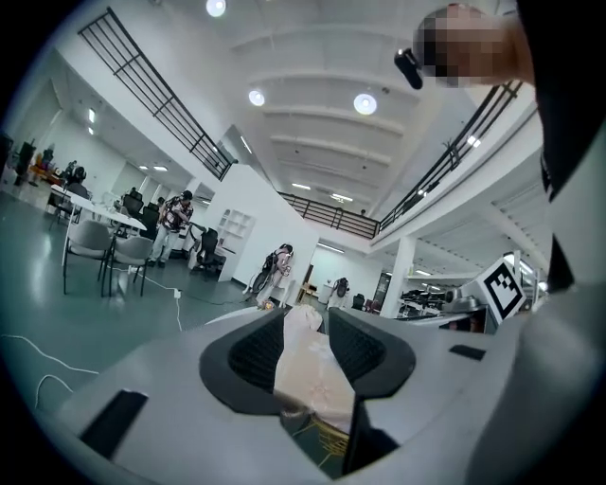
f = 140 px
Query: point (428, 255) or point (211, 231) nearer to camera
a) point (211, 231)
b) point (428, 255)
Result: a)
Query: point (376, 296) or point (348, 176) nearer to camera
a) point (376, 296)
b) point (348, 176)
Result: a)
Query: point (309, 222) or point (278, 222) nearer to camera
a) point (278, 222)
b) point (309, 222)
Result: a)
